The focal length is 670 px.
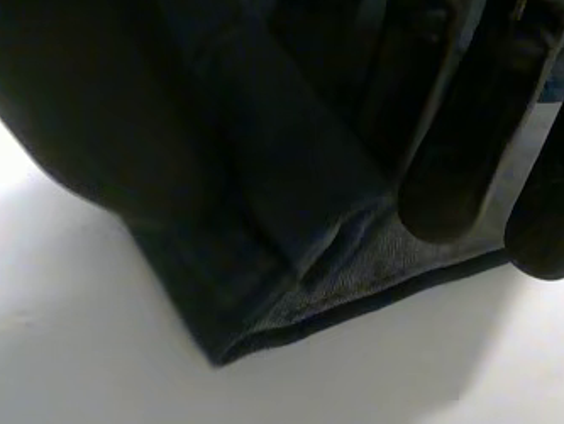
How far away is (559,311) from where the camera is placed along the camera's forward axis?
0.526ft

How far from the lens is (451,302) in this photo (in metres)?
0.15

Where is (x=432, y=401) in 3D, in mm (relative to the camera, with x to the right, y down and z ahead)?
(32, 40, 138)

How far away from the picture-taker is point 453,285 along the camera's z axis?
15.5cm

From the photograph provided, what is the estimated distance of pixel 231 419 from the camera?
0.412 ft

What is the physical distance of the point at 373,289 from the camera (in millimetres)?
147

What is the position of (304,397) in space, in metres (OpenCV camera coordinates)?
(0.005, 0.038, 0.133)

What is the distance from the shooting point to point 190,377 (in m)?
0.13

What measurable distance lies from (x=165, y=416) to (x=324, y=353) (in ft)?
0.11

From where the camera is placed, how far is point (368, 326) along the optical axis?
14.4 centimetres

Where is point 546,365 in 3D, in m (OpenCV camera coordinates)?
(0.062, 0.036, 0.150)

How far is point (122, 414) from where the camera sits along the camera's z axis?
4.90 inches

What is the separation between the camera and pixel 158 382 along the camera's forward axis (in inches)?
5.02
